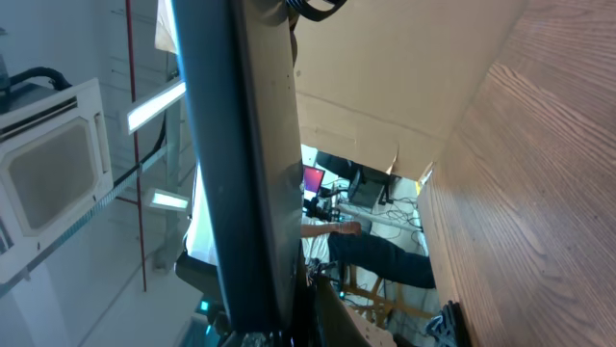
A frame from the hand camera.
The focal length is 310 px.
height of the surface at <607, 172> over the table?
Around 0.000 m

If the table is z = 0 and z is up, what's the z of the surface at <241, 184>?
Around 0.356 m

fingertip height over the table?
Around 0.336 m

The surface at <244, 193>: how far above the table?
Around 0.356 m

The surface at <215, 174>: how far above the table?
Around 0.361 m

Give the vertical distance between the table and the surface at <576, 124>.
Around 0.000 m

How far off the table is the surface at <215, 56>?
Around 0.365 m

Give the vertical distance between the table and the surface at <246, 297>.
Around 0.350 m

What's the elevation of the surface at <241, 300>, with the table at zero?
Around 0.351 m

